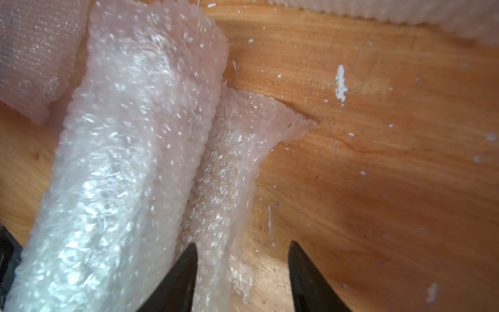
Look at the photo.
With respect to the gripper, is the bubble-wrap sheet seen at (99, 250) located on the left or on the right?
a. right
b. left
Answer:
b
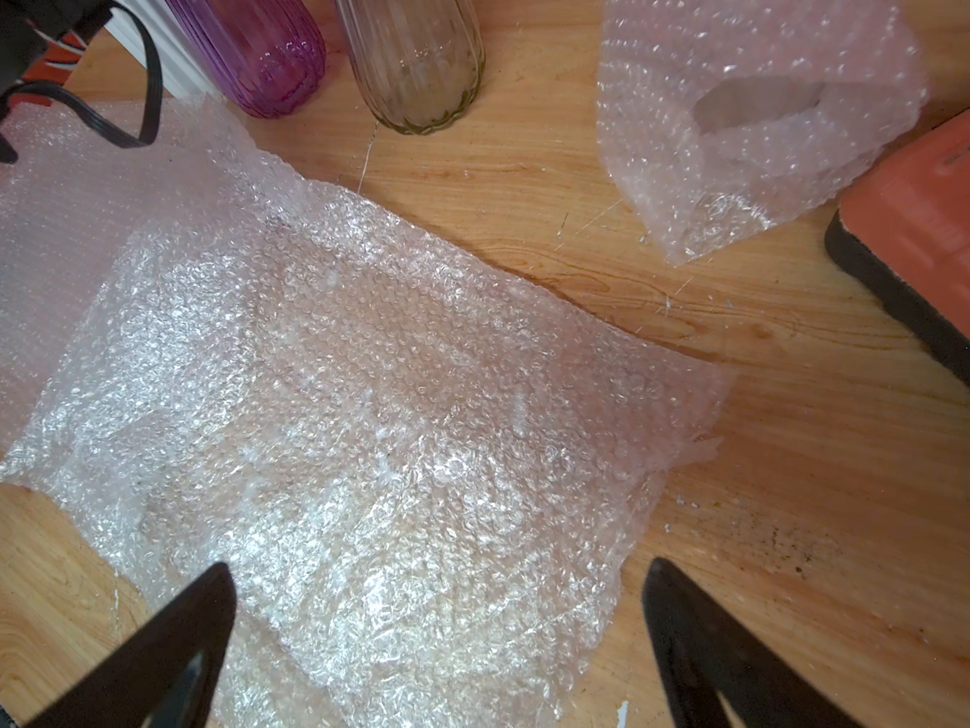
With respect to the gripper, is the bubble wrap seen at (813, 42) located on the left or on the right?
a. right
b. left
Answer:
a
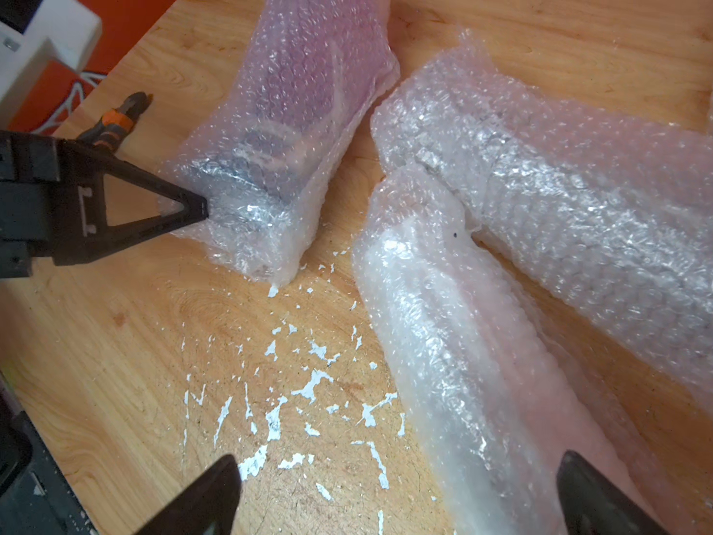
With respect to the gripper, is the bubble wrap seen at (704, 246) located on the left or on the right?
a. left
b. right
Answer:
b
